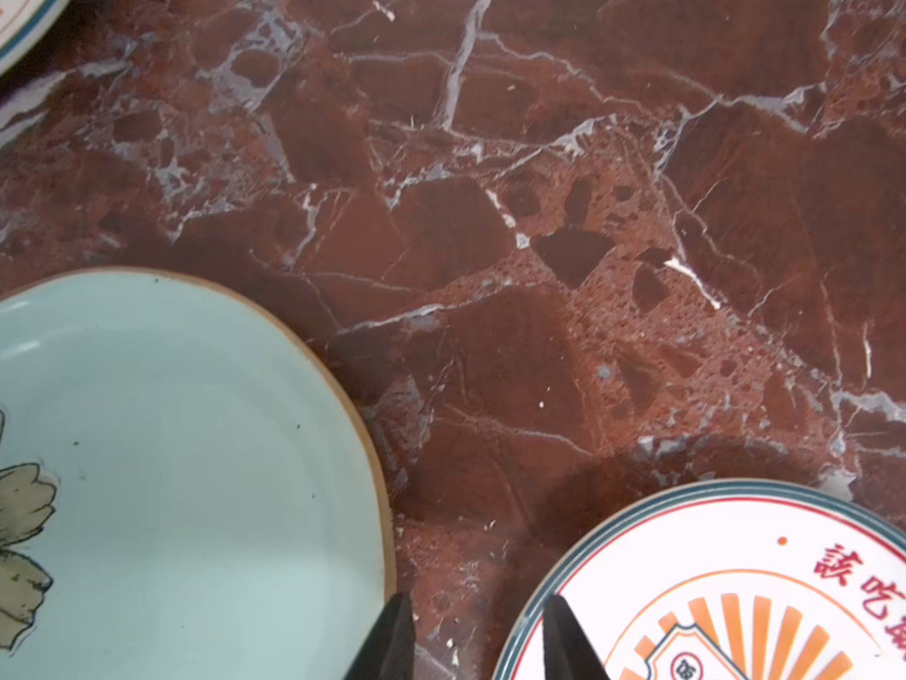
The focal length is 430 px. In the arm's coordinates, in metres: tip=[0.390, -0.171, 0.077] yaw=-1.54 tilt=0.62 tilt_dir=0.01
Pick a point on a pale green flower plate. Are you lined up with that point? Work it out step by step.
Pale green flower plate: pixel (137, 574)
Where the gripper would land if it went straight down: (481, 549)
Gap right in the image ≈ -0.122 m
Gap up in the image ≈ -0.005 m
Image right, in the arm's axes = (cos(yaw), sin(yaw)) = (cos(-1.54), sin(-1.54)) = (0.031, -1.000)
Image up, in the arm's axes = (-sin(yaw), cos(yaw)) = (1.000, 0.031)
Move = gap right × image right + gap up × image up = -0.122 × (0.031, -1.000) + (-0.005) × (1.000, 0.031) = (-0.009, 0.122) m
Goal = tip + move = (0.390, -0.171) + (-0.009, 0.122) = (0.381, -0.049) m
Length of the move = √((-0.009)² + 0.122²) = 0.122 m
Lined up (within 0.02 m)? 0.122 ≥ 0.02, so no
